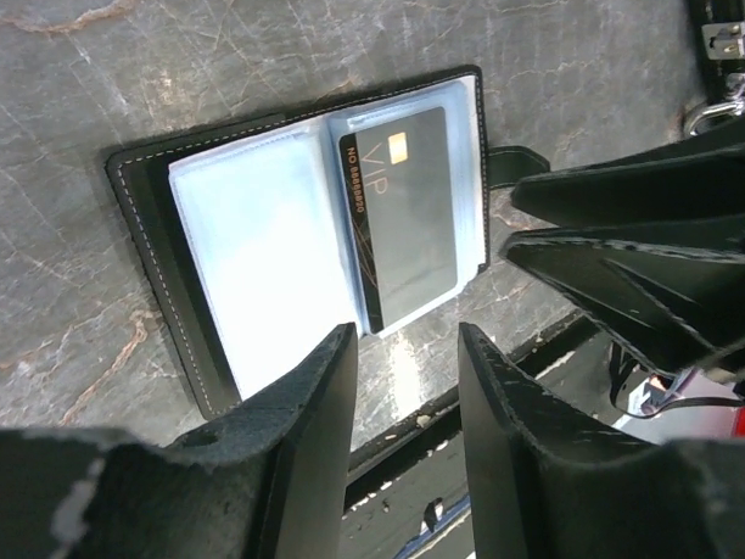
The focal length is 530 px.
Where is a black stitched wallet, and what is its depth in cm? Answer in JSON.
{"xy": [307, 212], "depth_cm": 19.3}
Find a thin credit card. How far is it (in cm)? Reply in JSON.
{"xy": [396, 151], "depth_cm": 20.5}
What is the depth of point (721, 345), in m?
0.182
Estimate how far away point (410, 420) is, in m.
0.288
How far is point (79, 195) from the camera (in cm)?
15.4
